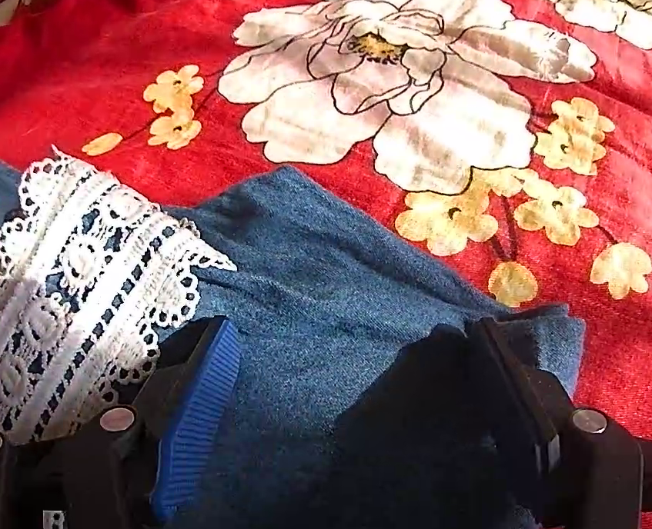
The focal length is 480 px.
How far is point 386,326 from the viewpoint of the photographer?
4.74 inches

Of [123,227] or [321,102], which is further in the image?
[321,102]

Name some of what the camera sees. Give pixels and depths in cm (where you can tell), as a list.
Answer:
- lace [75,287]
- pants [359,242]: 13.4 cm

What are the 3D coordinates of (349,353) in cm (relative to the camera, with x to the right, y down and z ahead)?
(0.6, 2.2, 11.7)

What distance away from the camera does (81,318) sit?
11.5 centimetres

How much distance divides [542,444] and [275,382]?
0.065 metres

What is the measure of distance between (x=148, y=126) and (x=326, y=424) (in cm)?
14.9

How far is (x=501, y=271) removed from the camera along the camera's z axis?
0.137 m

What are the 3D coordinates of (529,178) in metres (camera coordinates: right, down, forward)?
(0.071, -0.029, 0.153)

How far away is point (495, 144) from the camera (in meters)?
0.162

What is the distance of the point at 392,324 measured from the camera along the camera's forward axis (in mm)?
121

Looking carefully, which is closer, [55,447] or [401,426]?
[55,447]

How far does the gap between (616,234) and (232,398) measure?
13.0cm

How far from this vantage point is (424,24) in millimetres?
203

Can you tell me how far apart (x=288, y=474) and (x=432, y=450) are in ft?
0.110

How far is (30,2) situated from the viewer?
0.303 metres

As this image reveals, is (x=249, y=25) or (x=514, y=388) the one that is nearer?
(x=514, y=388)

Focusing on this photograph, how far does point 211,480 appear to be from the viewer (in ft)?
0.340
